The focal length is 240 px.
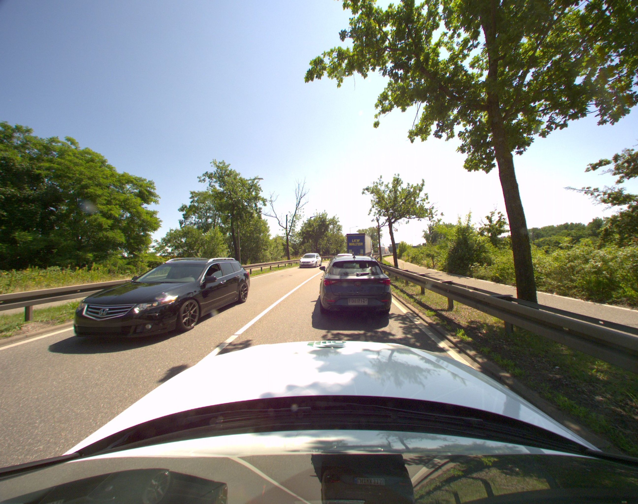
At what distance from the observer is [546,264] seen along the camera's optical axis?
7.39 meters

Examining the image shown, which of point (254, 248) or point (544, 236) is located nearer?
point (544, 236)

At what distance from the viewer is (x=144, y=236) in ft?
72.2

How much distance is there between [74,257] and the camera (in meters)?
16.4

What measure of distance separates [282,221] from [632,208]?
25.2 metres

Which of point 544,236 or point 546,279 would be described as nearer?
point 546,279

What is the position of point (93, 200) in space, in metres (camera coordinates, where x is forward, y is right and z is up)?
(17.52, -16.91, 3.63)

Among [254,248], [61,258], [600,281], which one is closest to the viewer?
[600,281]

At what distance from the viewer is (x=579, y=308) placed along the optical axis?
206 inches

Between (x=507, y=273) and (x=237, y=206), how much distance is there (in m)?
15.7

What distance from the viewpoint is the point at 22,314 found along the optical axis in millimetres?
5778

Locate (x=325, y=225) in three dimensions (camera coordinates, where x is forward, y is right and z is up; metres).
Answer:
(39.36, 0.26, 4.15)

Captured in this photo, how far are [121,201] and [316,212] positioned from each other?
26.1 meters

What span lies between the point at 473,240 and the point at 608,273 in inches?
260

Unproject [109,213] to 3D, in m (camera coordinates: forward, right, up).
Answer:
(18.00, -16.15, 2.79)

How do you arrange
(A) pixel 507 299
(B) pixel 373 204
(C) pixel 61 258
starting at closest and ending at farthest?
1. (A) pixel 507 299
2. (B) pixel 373 204
3. (C) pixel 61 258

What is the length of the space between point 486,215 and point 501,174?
15.9 meters

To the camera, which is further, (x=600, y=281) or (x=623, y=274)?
(x=623, y=274)

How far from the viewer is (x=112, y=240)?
701 inches

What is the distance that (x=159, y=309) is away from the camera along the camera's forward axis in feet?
15.5

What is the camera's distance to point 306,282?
12272 mm

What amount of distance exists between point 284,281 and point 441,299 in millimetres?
8165

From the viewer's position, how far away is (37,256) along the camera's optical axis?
17.8 meters
